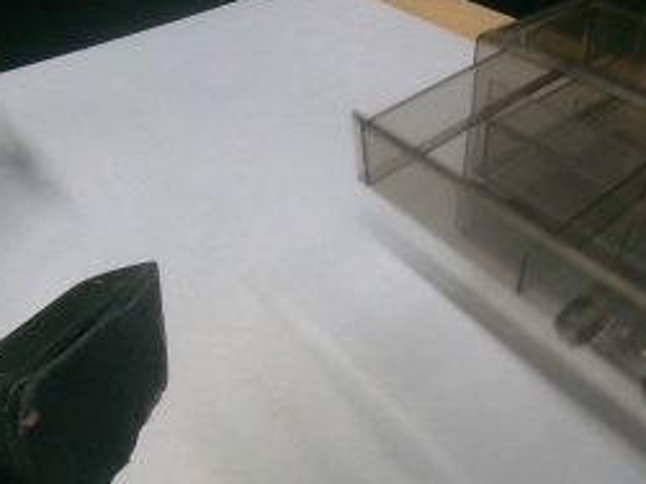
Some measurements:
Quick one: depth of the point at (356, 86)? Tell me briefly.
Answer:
Seen from the camera, the point at (356, 86) lies at a depth of 0.411m.
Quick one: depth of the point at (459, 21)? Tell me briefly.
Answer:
Seen from the camera, the point at (459, 21) lies at a depth of 0.517m.
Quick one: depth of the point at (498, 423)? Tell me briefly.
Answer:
Seen from the camera, the point at (498, 423) lies at a depth of 0.209m.
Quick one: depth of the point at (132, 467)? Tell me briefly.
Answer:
Seen from the camera, the point at (132, 467) lies at a depth of 0.214m.
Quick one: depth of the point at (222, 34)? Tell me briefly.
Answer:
Seen from the camera, the point at (222, 34) lies at a depth of 0.499m.
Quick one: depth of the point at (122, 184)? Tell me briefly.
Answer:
Seen from the camera, the point at (122, 184) lies at a depth of 0.350m.
